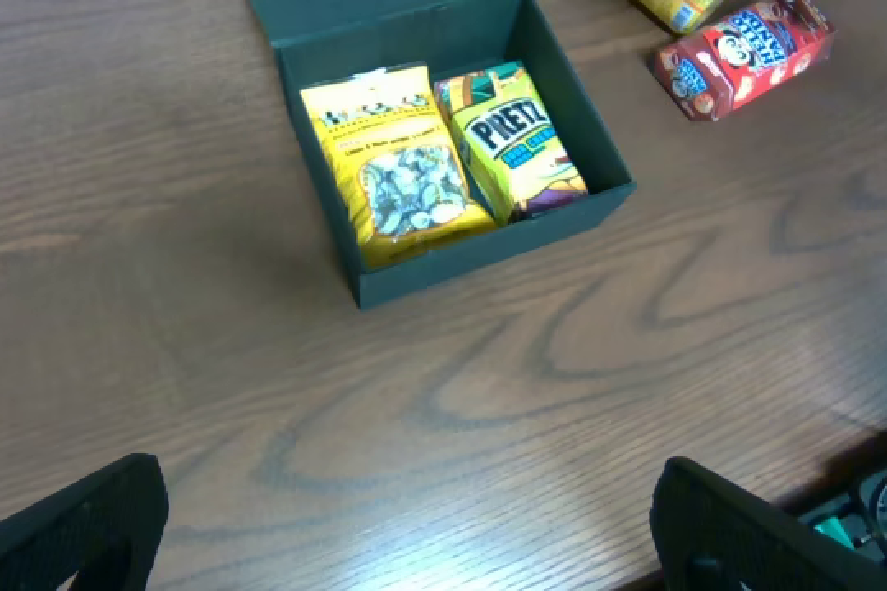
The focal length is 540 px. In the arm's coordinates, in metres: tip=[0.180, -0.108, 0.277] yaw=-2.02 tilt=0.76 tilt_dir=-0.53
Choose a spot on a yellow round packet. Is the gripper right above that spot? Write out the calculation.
Yellow round packet: pixel (380, 130)
Where the gripper would land: (368, 468)
Error right in the image ≈ 0.000 m
Error up in the image ≈ 0.246 m
Image right, in the arm's axes = (cos(yaw), sin(yaw)) = (cos(-2.02), sin(-2.02)) = (-0.434, -0.901)
Image up, in the arm's axes = (-sin(yaw), cos(yaw)) = (0.901, -0.434)
Move = error right * image right + error up * image up = 0.000 * (-0.434, -0.901) + 0.246 * (0.901, -0.434) = (0.222, -0.107) m
New position = tip + move = (0.180, -0.108) + (0.222, -0.107) = (0.402, -0.215) m
Distance to move = sqrt(0.222^2 + (-0.107)^2) = 0.246 m
Lined up (within 0.02 m)? 0.246 >= 0.02, so no
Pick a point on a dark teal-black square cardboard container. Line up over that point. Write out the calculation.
Dark teal-black square cardboard container: pixel (337, 38)
Where the gripper would land: (368, 468)
Error right in the image ≈ -0.035 m
Error up in the image ≈ 0.295 m
Image right, in the arm's axes = (cos(yaw), sin(yaw)) = (cos(-2.02), sin(-2.02)) = (-0.434, -0.901)
Image up, in the arm's axes = (-sin(yaw), cos(yaw)) = (0.901, -0.434)
Move = error right * image right + error up * image up = -0.035 * (-0.434, -0.901) + 0.295 * (0.901, -0.434) = (0.281, -0.096) m
New position = tip + move = (0.180, -0.108) + (0.281, -0.096) = (0.461, -0.204) m
Distance to move = sqrt(0.281^2 + (-0.096)^2) = 0.297 m
Lined up before moving (within 0.02 m)? 0.297 >= 0.02, so no
